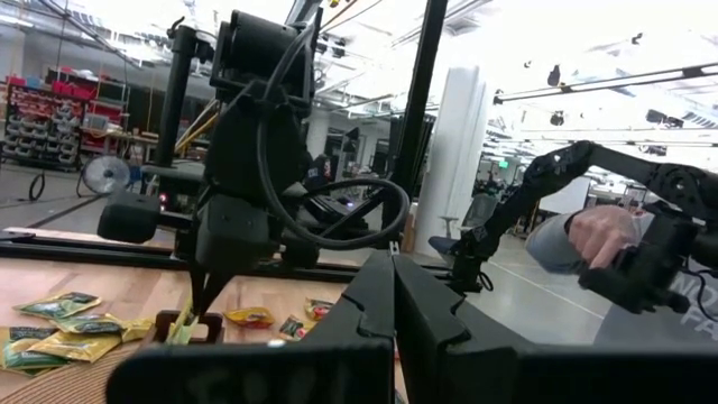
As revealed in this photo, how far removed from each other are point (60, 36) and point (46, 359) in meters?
5.567

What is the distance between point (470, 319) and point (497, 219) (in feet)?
2.589

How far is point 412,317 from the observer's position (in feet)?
0.255

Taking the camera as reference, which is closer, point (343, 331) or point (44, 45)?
point (343, 331)

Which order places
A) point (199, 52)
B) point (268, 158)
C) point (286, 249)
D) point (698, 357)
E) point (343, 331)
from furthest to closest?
point (199, 52) > point (286, 249) > point (268, 158) > point (343, 331) > point (698, 357)

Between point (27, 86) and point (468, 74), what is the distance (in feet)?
15.951

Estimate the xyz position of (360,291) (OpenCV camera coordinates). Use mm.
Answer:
(0, 19, 78)

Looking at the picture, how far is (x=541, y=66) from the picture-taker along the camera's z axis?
4130 millimetres

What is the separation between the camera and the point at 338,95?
510.5cm

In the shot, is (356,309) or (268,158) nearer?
(356,309)

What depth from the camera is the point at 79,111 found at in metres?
4.237

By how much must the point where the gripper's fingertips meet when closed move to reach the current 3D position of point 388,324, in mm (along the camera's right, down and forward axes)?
(-5, 3, -44)

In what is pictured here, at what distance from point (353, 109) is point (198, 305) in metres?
5.008

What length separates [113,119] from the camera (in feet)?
14.362

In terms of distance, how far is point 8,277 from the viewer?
51.5 cm

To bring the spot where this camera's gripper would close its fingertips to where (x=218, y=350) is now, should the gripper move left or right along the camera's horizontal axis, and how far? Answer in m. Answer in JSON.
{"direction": "left", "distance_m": 0.024}

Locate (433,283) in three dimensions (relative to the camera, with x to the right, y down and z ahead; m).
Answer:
(0.016, 0.018, 0.083)

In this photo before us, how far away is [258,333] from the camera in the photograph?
1.673 feet

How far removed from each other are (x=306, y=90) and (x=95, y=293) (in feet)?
1.511

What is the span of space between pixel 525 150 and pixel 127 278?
17.136 ft

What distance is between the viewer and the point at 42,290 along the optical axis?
0.500 m

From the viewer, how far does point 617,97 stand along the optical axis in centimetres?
417.5

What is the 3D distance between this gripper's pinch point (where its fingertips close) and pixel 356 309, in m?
0.041

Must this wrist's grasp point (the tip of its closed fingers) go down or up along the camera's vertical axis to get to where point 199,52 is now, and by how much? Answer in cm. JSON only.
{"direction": "up", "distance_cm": 43.5}

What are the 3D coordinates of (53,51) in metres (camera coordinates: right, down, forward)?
(-3.706, -1.849, 4.314)

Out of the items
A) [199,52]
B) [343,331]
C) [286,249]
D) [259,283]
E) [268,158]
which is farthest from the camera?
[199,52]

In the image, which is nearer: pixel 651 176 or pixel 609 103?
pixel 651 176
